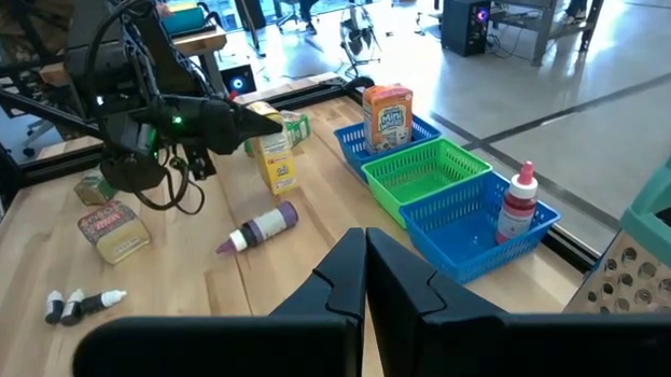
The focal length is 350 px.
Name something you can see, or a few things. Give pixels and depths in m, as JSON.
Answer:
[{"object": "purple bottle", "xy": [260, 228], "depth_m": 0.478}]

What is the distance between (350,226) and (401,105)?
216 mm

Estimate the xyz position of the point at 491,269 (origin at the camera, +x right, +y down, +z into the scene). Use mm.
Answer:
(181, 94, 405)

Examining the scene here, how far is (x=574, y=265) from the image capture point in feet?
1.317

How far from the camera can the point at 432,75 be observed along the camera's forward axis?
3100 mm

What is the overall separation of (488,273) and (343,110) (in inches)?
20.26

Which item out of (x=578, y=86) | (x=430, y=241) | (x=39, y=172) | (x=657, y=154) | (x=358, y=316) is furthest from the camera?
(x=578, y=86)

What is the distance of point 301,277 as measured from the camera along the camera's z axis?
43.9 centimetres

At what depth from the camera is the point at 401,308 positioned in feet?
0.222

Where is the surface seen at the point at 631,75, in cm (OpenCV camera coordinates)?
(225.5, -85.7, 262.6)

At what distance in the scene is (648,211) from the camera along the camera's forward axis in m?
0.205

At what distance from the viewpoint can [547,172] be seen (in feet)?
6.114

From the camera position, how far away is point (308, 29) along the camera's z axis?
422.4cm

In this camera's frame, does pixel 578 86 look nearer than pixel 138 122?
No

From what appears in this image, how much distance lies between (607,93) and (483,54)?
1228 mm

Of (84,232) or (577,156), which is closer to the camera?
(84,232)

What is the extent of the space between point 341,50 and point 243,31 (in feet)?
4.247

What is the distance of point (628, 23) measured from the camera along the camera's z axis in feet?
11.500
